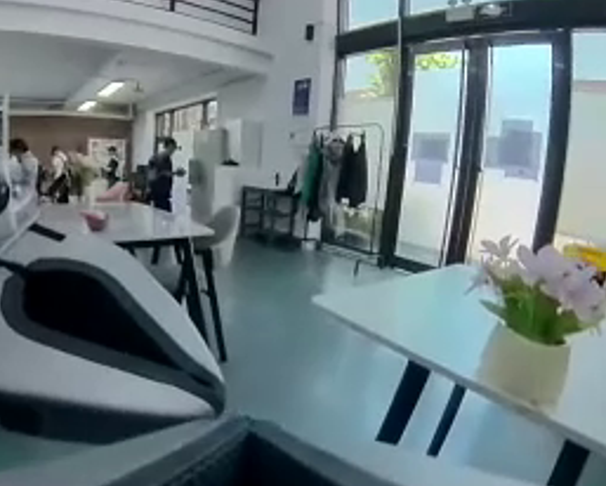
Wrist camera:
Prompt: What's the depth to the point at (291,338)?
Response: Approximately 84.4 inches.

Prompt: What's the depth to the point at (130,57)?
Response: Approximately 150.3 inches.

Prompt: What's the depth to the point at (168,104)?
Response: Approximately 202.7 inches.

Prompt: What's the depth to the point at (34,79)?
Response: Approximately 149.0 inches.

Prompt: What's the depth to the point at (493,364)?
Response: Approximately 18.6 inches.

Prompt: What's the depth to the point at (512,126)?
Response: Approximately 116.7 inches.

